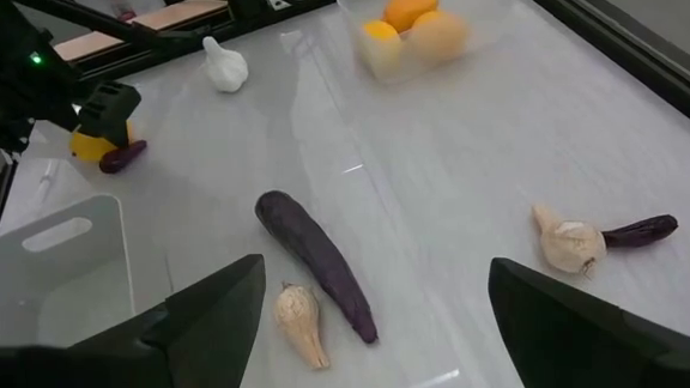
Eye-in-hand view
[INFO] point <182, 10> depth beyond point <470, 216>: 12.5 inches
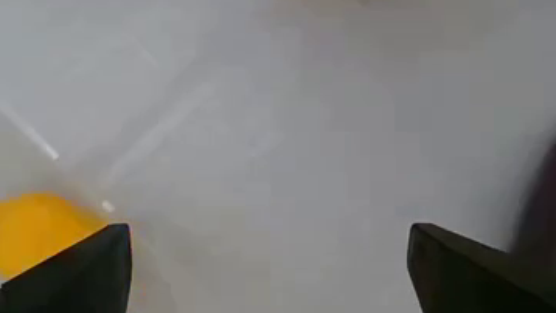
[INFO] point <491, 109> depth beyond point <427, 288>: 9.8 inches
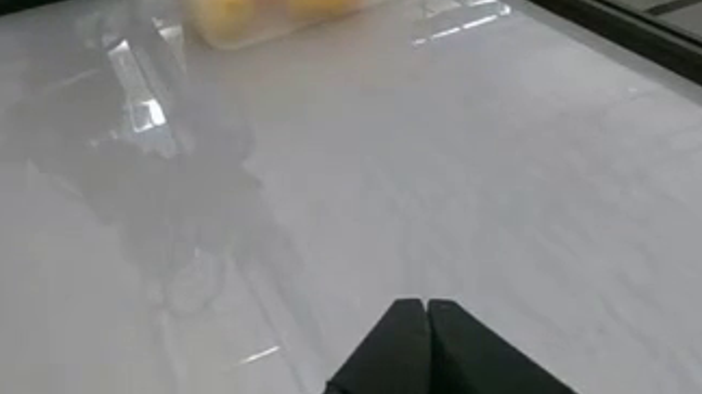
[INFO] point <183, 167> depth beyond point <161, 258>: 2.6 inches
